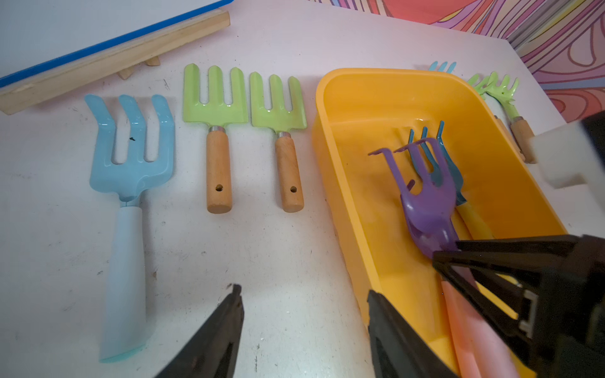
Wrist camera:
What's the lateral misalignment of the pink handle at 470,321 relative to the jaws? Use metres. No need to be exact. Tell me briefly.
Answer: 0.16 meters to the right, more or less.
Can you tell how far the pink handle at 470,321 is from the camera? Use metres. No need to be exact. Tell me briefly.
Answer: Estimated at 0.20 meters.
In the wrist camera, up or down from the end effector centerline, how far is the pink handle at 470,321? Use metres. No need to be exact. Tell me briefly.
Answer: Go 0.11 meters down.
